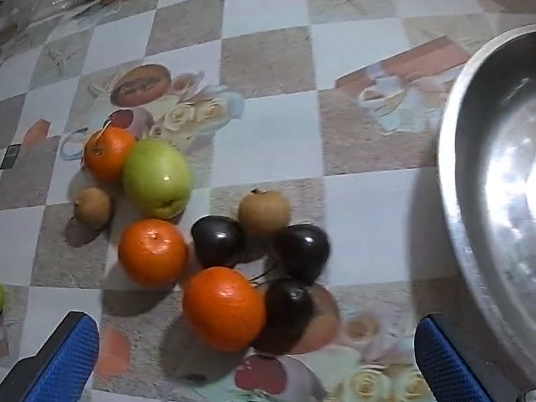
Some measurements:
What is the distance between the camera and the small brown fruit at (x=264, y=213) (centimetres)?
19.9

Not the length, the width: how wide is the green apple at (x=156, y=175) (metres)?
0.040

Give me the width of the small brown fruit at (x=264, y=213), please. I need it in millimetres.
27

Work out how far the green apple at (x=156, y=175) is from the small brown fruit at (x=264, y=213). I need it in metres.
0.063

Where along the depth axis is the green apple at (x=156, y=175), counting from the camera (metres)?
0.213

